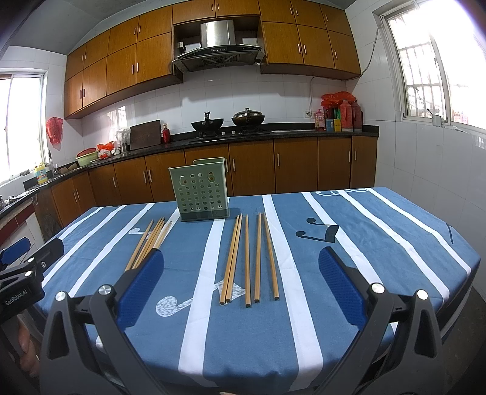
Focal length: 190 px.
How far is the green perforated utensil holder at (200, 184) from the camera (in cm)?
47.9
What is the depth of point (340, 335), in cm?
15.6
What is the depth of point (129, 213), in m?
0.542
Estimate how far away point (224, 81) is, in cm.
181.2
